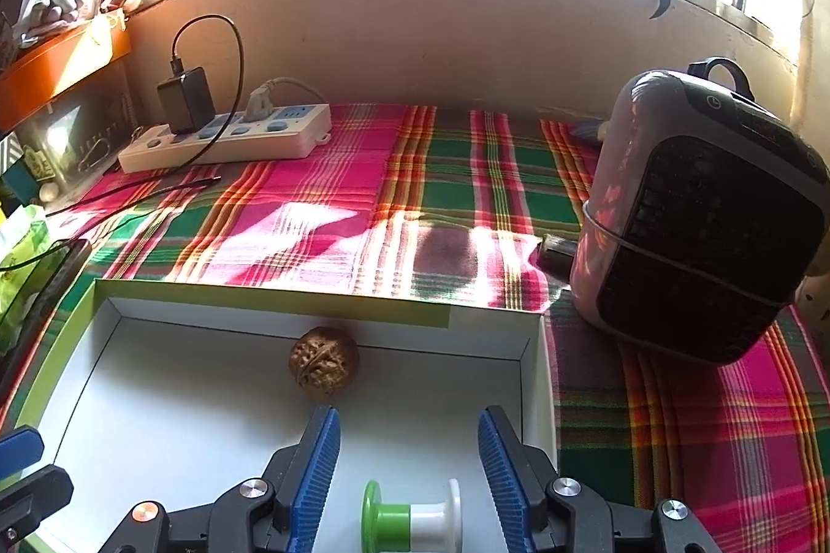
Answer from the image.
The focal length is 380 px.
Query: After rotating the image 180 degrees, would the power strip at (x=290, y=132) be shown higher than the walnut at (x=324, y=358)?
Result: No.
Query: If y increases upward from the bottom of the image, is the y of the power strip at (x=290, y=132) minus the y of the walnut at (x=324, y=358) positive or negative?
Result: Positive.
Query: Which would survive longer if the image were gradually cropped from the right: the small heater at (x=709, y=209) or the walnut at (x=324, y=358)?
Result: The walnut.
